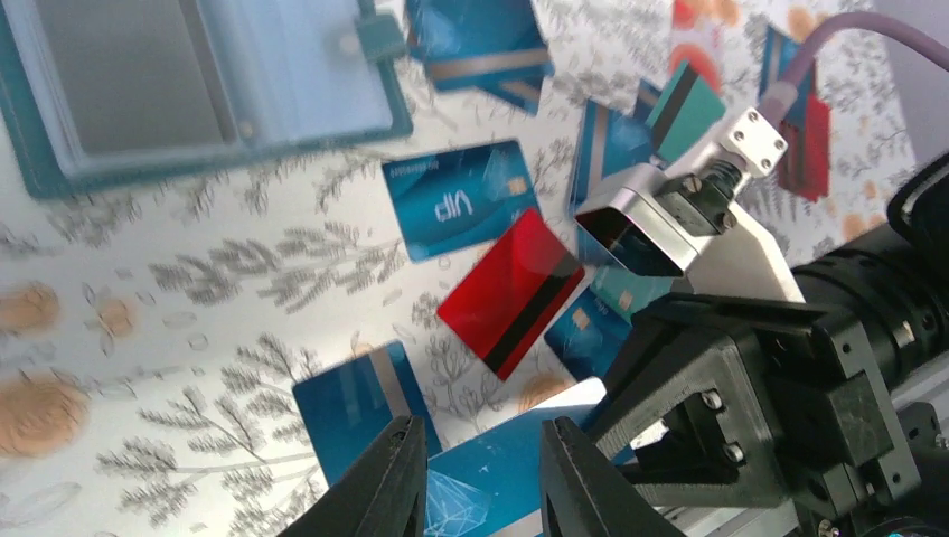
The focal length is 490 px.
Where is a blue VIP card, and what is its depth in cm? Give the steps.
Position in the image: (459, 199)
Edges: (449, 151), (477, 244)
Size in pixels = √((477 - 449)² + (244 - 151)²) = 97 px
Physical size ≈ 5.3 cm
Depth = focal length · physical size / size in pixels = 490 · 5.3 / 97 = 26.8 cm
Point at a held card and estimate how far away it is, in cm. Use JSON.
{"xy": [526, 470], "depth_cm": 17.7}
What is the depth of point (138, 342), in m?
0.190
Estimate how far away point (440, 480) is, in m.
0.173
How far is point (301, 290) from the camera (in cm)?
21.9
